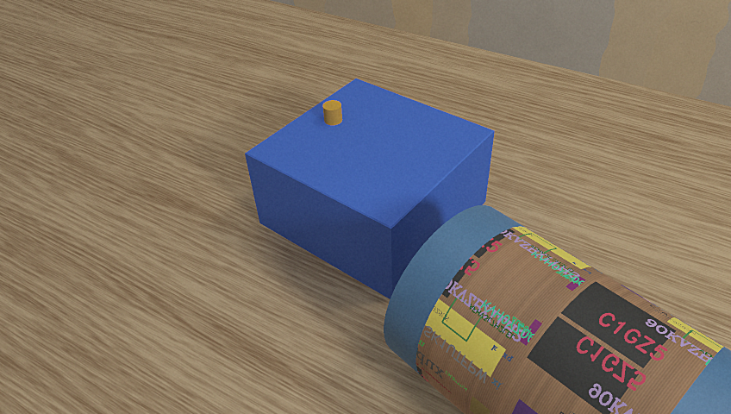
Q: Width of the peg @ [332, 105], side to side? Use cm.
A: 0.8 cm.
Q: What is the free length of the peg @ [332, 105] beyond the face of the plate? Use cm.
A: 0.8 cm.
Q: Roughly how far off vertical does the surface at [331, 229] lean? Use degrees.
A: 0°.
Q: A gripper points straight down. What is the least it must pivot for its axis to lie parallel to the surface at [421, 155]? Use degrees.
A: 90°.
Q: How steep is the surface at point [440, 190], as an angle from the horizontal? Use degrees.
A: 90°.
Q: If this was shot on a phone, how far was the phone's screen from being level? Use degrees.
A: 48°.
